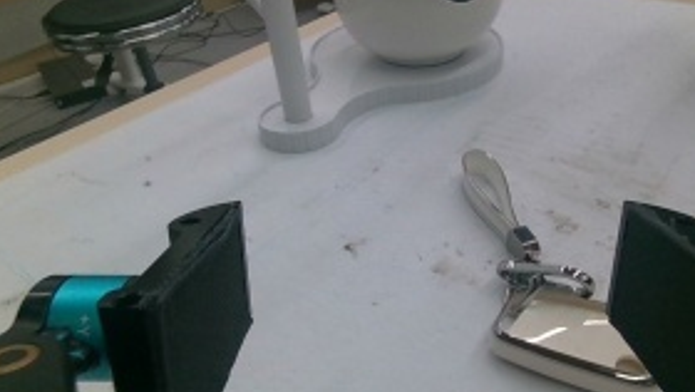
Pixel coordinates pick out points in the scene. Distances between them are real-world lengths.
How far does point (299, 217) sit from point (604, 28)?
375 millimetres

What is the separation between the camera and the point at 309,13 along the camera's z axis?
8.901 feet

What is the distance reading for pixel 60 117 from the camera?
2.004m

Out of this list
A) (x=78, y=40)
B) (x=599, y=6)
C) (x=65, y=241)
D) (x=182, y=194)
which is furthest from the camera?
(x=78, y=40)

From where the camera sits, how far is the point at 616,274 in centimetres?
10.7

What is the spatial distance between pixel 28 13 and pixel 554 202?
6.060 ft

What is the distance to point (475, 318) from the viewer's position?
240 mm

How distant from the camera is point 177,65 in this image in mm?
2277

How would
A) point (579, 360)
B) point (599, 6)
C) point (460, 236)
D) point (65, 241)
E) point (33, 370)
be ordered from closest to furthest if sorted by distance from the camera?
point (33, 370) → point (579, 360) → point (460, 236) → point (65, 241) → point (599, 6)

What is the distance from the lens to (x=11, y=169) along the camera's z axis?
0.398m

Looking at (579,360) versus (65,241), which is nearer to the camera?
(579,360)

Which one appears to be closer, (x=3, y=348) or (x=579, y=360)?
(x=3, y=348)

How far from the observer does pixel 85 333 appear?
80 mm

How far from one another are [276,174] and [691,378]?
29.7 centimetres

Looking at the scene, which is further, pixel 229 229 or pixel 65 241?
pixel 65 241

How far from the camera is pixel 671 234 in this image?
0.086 meters

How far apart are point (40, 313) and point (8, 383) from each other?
0.021m

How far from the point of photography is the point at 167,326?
0.239 feet

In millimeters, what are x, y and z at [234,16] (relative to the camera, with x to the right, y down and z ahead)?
(-546, -877, 2737)

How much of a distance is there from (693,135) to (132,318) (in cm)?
37.9

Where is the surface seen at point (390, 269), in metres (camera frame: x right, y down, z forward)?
(0.023, 0.037, 0.272)

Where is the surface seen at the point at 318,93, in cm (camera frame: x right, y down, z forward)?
(-2.1, -7.8, 41.9)

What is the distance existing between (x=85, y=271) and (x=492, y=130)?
10.59 inches
